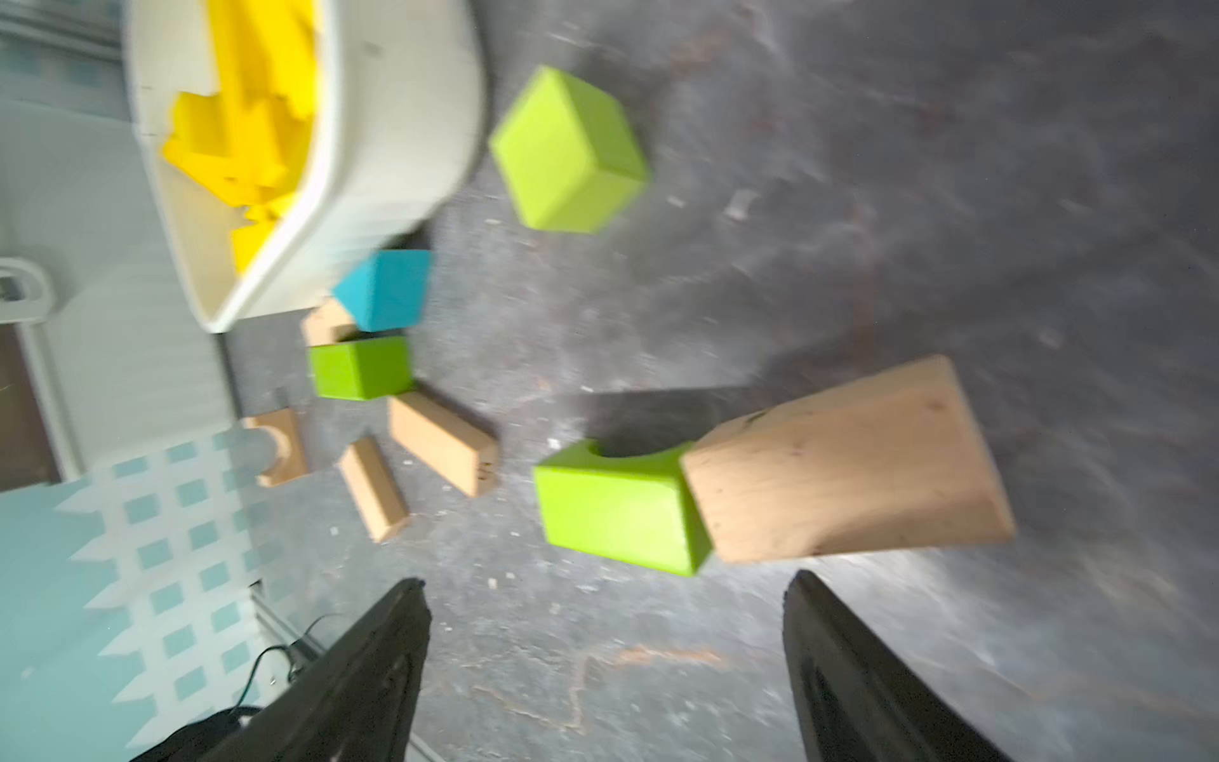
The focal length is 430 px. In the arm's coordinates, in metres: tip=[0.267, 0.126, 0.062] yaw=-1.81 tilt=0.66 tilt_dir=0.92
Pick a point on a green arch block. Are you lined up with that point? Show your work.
Green arch block: at (613, 508)
Where the gripper would land if lowered straight down: (671, 537)
Offset right in the image ≈ -0.021 m
Offset up in the image ≈ 0.001 m
Image right, in the arm's axes = (cos(yaw), sin(yaw)) = (cos(-1.81), sin(-1.81)) = (-0.237, -0.972)
Image up, in the arm's axes = (-sin(yaw), cos(yaw)) = (0.972, -0.237)
Move = offset right · image right + offset up · image up = -0.021 · (-0.237, -0.972) + 0.001 · (0.972, -0.237) = (0.006, 0.020) m
Goal = tip + move = (0.267, 0.126) + (0.006, 0.020) = (0.273, 0.146) m
Distance to move = √(0.006² + 0.020²) = 0.021 m
Lined up (within 0.02 m)? 0.021 ≥ 0.02, so no
